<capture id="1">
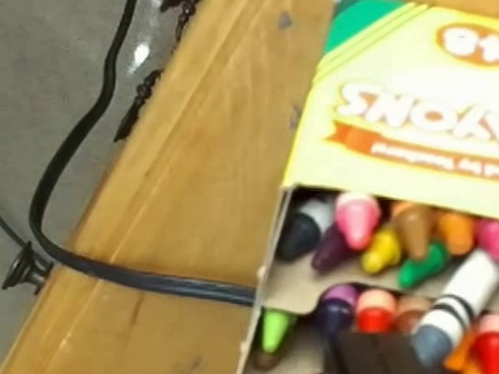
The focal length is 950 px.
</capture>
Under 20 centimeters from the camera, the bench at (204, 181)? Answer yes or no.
no
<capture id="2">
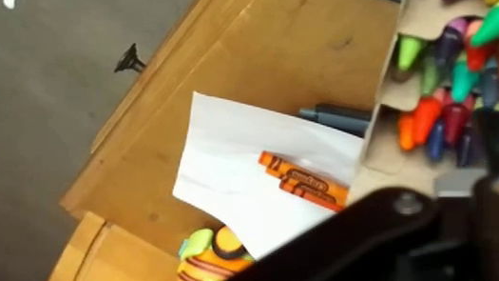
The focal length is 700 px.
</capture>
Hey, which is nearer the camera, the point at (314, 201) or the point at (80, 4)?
the point at (314, 201)
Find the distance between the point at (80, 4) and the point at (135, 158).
134 centimeters
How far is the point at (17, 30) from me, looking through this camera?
201 centimeters
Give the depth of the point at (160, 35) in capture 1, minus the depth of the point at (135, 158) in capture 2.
65 centimeters
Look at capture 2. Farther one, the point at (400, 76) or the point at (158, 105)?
the point at (158, 105)
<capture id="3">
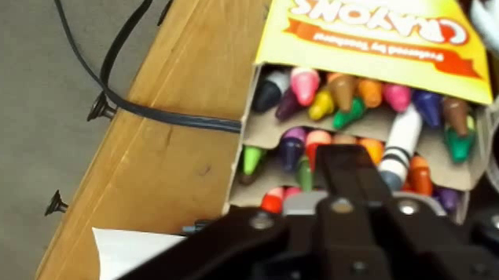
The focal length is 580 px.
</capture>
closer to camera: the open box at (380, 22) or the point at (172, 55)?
the open box at (380, 22)
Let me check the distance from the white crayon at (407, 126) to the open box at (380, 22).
4 centimeters
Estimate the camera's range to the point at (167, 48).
30 centimeters
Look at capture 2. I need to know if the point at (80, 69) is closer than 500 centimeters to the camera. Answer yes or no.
yes
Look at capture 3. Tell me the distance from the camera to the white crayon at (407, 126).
18 centimeters
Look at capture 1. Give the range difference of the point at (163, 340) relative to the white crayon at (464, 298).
18 centimeters
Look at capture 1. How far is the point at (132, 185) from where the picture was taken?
33 centimeters
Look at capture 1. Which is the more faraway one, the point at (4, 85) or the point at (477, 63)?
the point at (4, 85)
